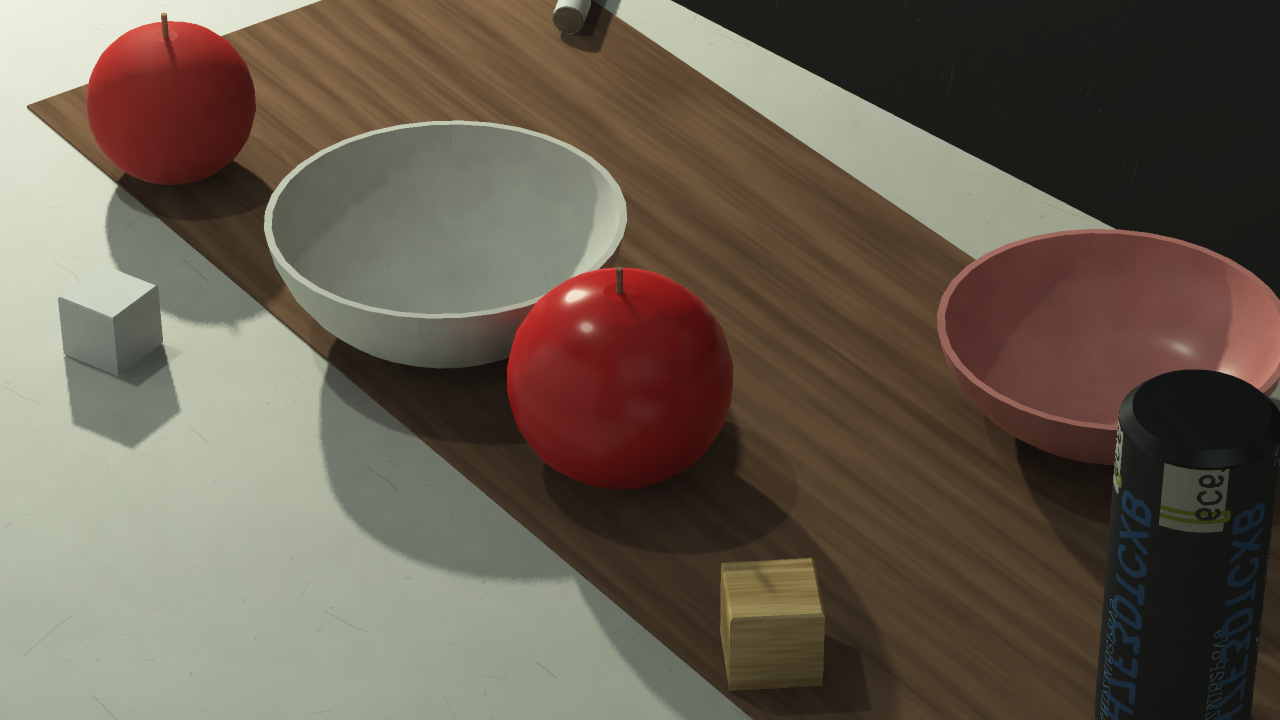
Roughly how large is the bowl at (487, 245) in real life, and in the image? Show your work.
True span ~ 13.6 cm
Endpoints: (268, 245), (620, 245)
Span in the image = 620 - 268 = 352 px
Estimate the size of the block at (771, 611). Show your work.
True span ~ 4.5 cm
Endpoints: (769, 560), (775, 688)
Span in the image = sqrt((775 - 769)**2 + (688 - 560)**2) = 128 px
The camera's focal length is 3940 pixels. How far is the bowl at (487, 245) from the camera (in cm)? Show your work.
Distance from the camera = focal length * true span / span in the image = 3940 * 13.6 / 352 = 152.2 cm
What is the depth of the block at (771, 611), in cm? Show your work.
Distance from the camera = focal length * true span / span in the image = 3940 * 4.5 / 128 = 138.5 cm
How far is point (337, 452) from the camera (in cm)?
148.9
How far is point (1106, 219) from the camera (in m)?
2.13
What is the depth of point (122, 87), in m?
1.60
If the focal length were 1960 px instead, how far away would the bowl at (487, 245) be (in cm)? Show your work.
Distance from the camera = focal length * true span / span in the image = 1960 * 13.6 / 352 = 75.7 cm
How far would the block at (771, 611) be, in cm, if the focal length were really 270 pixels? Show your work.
Distance from the camera = focal length * true span / span in the image = 270 * 4.5 / 128 = 9.5 cm
